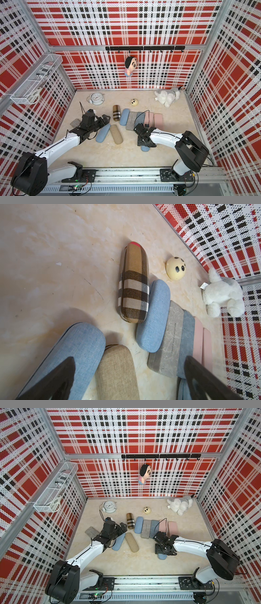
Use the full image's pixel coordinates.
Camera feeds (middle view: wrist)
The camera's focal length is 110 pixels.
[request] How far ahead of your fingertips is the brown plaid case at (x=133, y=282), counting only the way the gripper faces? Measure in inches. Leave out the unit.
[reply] 5.3
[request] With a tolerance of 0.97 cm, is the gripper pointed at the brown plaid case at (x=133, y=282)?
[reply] Nope
